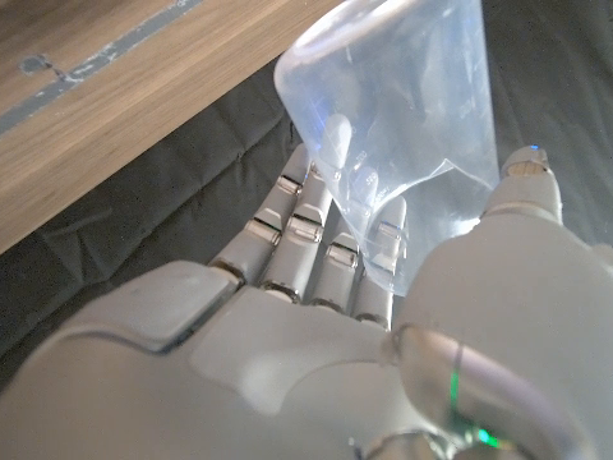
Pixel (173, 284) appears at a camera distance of 7.5 centimetres.
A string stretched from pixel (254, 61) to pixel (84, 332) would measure 42.2 centimetres.
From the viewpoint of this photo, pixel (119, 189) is 46.7 centimetres away.
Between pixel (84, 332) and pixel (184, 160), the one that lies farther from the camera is pixel (184, 160).
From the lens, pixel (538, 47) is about 53.9 centimetres away.
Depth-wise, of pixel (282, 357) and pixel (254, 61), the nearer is pixel (282, 357).
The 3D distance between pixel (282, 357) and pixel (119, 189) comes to 48.8 centimetres.
